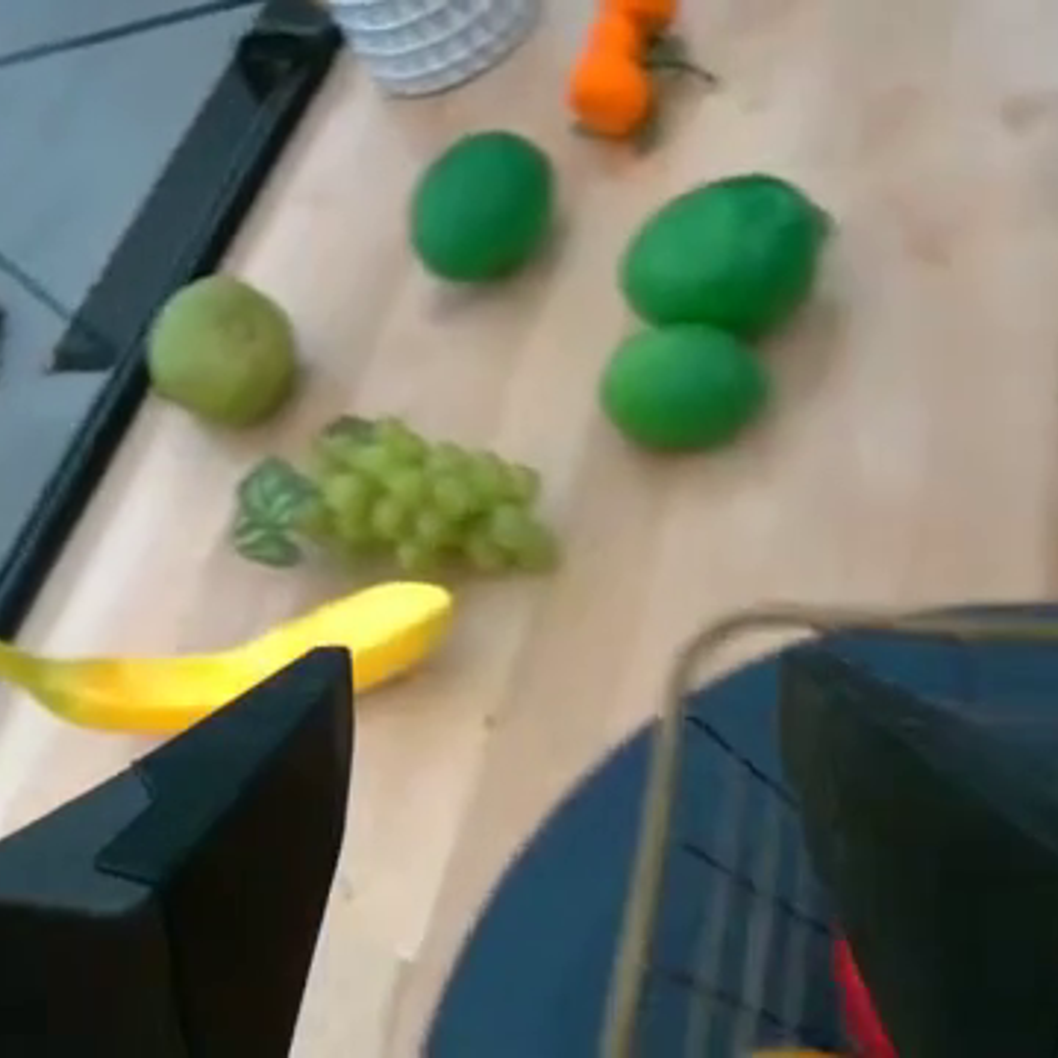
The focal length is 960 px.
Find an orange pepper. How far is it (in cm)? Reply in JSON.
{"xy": [609, 86], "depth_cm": 50.6}
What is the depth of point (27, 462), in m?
2.224
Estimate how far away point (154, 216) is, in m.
2.500
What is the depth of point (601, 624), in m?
0.387
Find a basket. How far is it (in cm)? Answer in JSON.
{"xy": [742, 985], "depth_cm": 29.9}
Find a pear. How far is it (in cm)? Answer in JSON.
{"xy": [224, 365], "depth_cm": 49.7}
